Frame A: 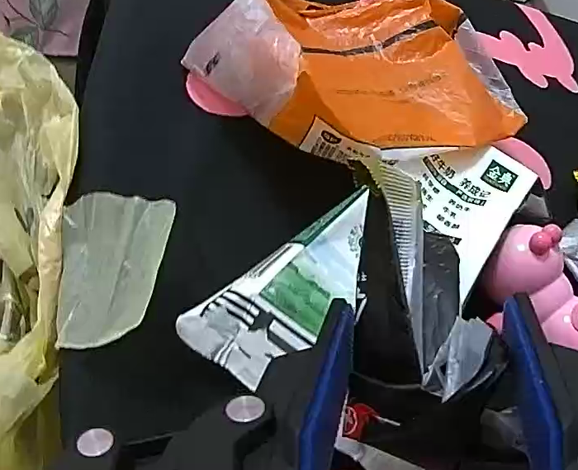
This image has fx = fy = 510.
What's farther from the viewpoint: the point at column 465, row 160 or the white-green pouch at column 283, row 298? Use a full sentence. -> Between the point at column 465, row 160 and the white-green pouch at column 283, row 298, the greater distance from the camera belongs to the point at column 465, row 160.
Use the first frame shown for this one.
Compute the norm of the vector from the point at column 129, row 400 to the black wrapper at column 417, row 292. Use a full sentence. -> The vector from the point at column 129, row 400 to the black wrapper at column 417, row 292 has a length of 10.0 cm.
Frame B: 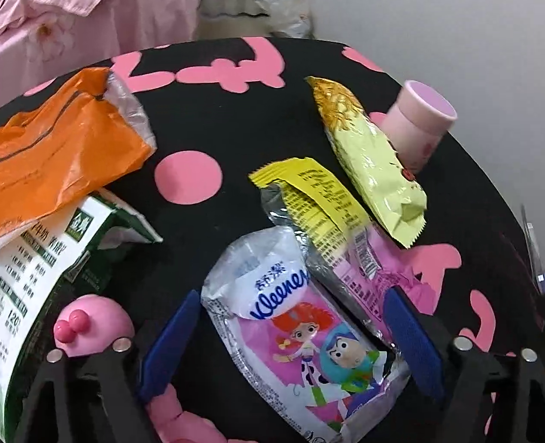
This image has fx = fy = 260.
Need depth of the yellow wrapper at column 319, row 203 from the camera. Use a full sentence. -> Relative to the camera, the yellow wrapper at column 319, row 203 sits at a depth of 13.0 cm.
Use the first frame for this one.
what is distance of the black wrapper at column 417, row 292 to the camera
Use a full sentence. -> The black wrapper at column 417, row 292 sits 10.9 cm from the camera.
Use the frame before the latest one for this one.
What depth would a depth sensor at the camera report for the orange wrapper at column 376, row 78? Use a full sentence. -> Looking through the camera, the orange wrapper at column 376, row 78 is about 21.5 cm away.
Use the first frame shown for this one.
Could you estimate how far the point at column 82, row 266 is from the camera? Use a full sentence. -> From where the picture was taken, the point at column 82, row 266 is about 16.7 cm away.
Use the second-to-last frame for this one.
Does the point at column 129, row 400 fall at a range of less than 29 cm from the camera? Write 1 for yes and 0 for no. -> 1
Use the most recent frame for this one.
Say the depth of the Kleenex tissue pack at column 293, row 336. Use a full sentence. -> Looking through the camera, the Kleenex tissue pack at column 293, row 336 is about 9.5 cm away.
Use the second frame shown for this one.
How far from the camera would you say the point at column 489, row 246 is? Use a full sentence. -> The camera is separated from the point at column 489, row 246 by 18.0 cm.
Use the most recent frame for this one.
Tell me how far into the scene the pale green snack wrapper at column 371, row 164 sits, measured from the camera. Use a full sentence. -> The picture puts the pale green snack wrapper at column 371, row 164 at a depth of 15.8 cm.
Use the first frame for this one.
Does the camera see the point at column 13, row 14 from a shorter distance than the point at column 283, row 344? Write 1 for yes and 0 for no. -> 0
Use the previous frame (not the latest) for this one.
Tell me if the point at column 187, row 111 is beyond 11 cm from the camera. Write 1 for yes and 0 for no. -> 1
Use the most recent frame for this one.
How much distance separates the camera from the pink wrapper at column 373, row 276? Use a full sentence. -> Seen from the camera, the pink wrapper at column 373, row 276 lies at a depth of 12.4 cm.
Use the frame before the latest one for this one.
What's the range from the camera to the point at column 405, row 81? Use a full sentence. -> In camera coordinates, the point at column 405, row 81 has a depth of 22.0 cm.
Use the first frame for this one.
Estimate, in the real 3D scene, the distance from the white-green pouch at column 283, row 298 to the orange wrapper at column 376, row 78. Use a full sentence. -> The white-green pouch at column 283, row 298 and the orange wrapper at column 376, row 78 sit about 11.4 cm from each other.
